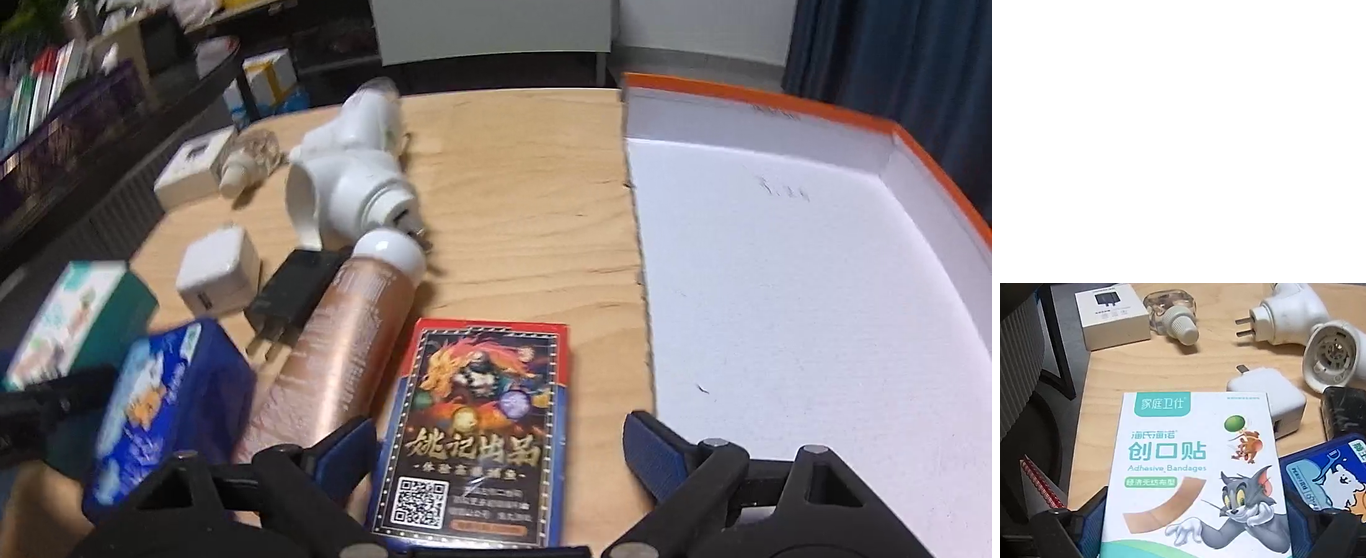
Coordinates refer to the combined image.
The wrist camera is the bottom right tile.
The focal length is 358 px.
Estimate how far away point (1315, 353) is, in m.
0.238
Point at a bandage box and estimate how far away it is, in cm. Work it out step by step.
Position in the image: (1197, 492)
Edges: (1107, 495), (1283, 495)
Span in the image = 1283 - 1107 = 176 px
Physical span ~ 6.5 cm
Depth = focal length * physical span / span in the image = 358 * 6.5 / 176 = 13.2 cm
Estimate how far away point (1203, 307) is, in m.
0.369
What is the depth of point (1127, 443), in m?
0.144
